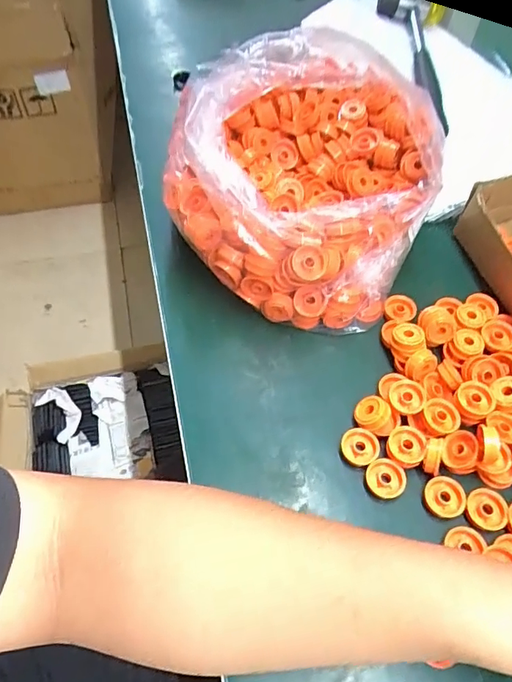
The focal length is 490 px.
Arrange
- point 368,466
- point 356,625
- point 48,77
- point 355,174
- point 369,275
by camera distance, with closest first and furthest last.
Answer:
point 356,625, point 368,466, point 369,275, point 355,174, point 48,77

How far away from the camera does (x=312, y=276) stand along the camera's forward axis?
13.94 inches

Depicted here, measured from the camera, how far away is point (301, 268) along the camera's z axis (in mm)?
356

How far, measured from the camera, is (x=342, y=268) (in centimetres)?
35.8

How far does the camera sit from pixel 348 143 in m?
0.437

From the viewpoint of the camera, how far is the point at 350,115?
0.432 meters

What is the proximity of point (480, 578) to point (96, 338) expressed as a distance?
1256mm

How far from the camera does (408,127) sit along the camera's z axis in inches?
15.95

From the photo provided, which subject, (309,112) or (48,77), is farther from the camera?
(48,77)

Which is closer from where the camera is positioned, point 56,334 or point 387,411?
point 387,411

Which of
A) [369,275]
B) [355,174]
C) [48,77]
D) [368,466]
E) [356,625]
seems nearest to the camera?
[356,625]

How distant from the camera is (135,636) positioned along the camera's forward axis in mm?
242

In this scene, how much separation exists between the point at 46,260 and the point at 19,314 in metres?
0.191

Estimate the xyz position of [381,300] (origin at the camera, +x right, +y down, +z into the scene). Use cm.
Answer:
(10.1, -3.3, 39.1)

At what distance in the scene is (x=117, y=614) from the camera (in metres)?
0.239

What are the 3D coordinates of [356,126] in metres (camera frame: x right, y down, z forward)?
(0.091, -0.193, 0.438)

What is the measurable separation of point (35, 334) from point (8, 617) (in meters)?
1.255

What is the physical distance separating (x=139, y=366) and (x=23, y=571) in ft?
2.695

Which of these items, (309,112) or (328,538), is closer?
(328,538)

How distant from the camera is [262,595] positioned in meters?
0.227

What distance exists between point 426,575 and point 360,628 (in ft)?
0.129

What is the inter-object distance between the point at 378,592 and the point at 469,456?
13.4cm

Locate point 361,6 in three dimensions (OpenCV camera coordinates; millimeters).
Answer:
(124, -394, 574)
